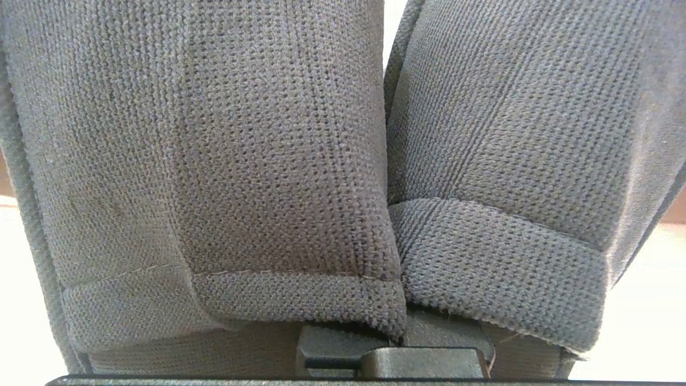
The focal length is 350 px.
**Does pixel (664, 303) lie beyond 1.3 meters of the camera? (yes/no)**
no

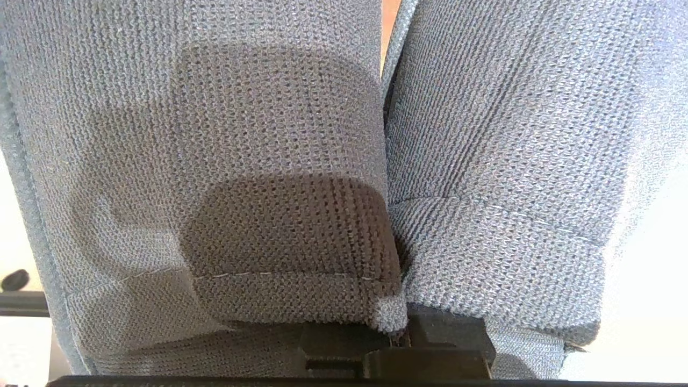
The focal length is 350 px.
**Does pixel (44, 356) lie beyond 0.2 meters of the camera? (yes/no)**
yes

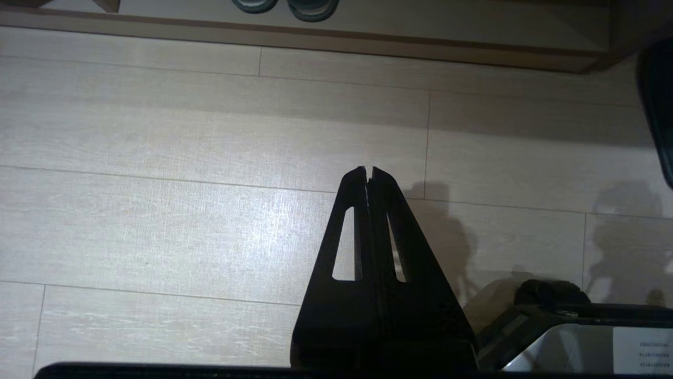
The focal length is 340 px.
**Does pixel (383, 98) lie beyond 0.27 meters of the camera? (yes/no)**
yes

